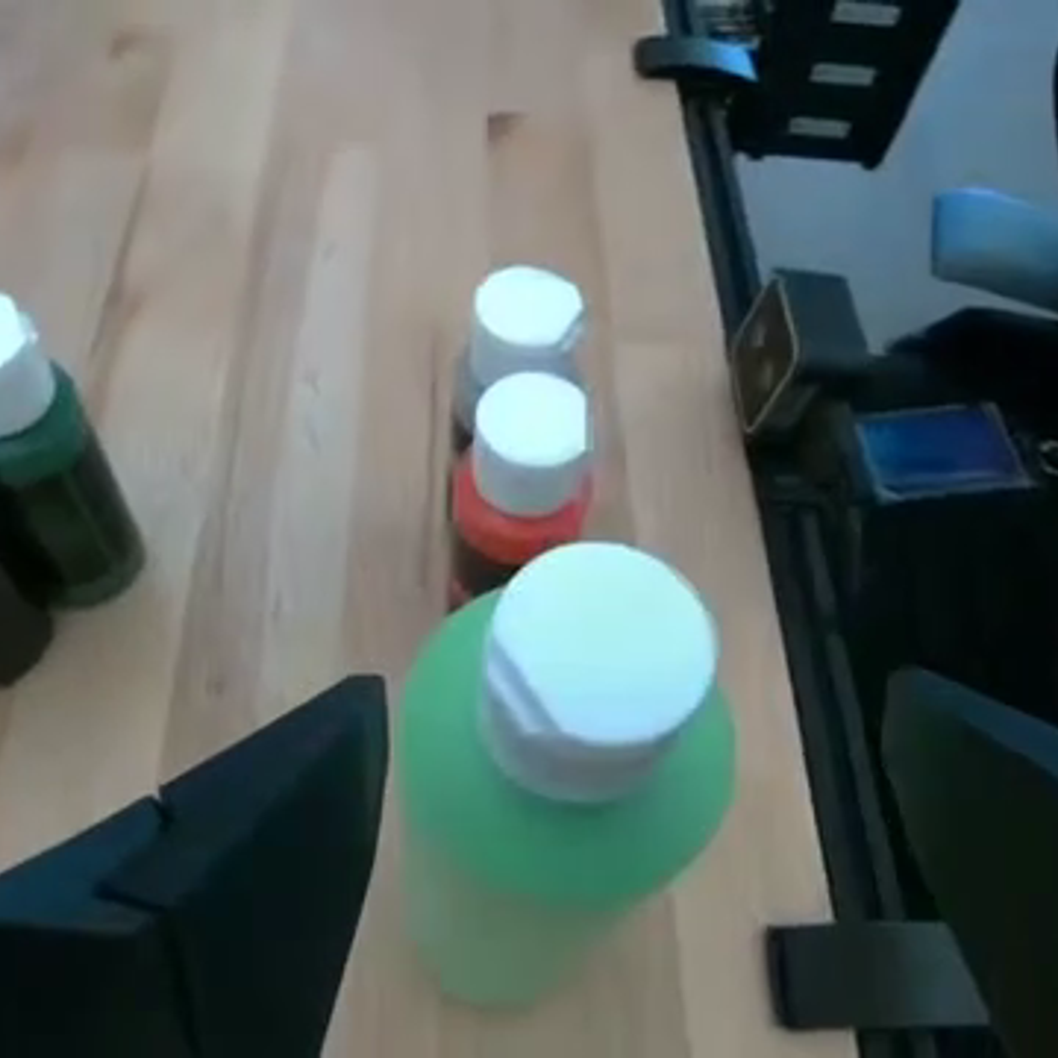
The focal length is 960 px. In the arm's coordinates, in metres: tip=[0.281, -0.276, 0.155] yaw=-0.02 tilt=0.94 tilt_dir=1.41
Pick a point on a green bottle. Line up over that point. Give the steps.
Green bottle: at (571, 736)
Where the gripper would land: (629, 705)
Error right in the picture ≈ -0.007 m
Error up in the picture ≈ -0.004 m
Picture right, in the arm's axes = (cos(yaw), sin(yaw)) = (cos(-0.02), sin(-0.02)) = (1.000, -0.020)
Picture up, in the arm's axes = (-sin(yaw), cos(yaw)) = (0.020, 1.000)
Move = error right · picture right + error up · picture up = -0.007 · (1.000, -0.020) + (-0.004) · (0.020, 1.000) = (-0.007, -0.004) m
New position = tip + move = (0.281, -0.276) + (-0.007, -0.004) = (0.274, -0.280) m
Distance to move = √((-0.007)² + (-0.004)²) = 0.008 m
Lined up before moving (within 0.02 m)? 0.008 < 0.02, so yes
